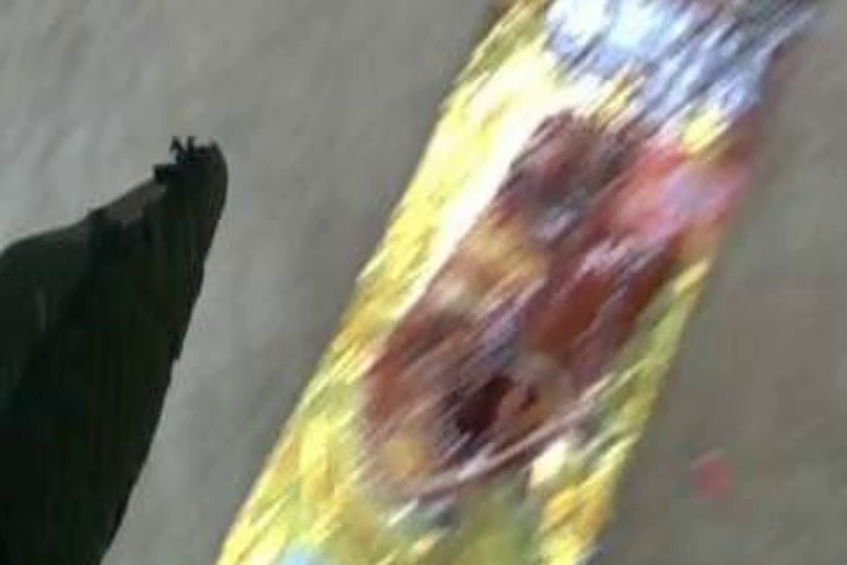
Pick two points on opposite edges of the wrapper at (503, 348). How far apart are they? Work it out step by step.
Actual span ≈ 7.5 cm
Endpoints: (358, 276), (646, 420)
Span in pixels = √((646 - 358)² + (420 - 276)²) = 322 px
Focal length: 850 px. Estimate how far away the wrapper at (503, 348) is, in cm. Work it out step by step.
Distance = focal length · actual span / span in pixels = 850 · 7.5 / 322 = 19.8 cm
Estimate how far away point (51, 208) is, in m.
0.23
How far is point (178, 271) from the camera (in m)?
0.11
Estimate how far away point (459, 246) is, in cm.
20.6
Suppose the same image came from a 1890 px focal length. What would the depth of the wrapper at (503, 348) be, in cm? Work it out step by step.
Distance = focal length · actual span / span in pixels = 1890 · 7.5 / 322 = 44.0 cm
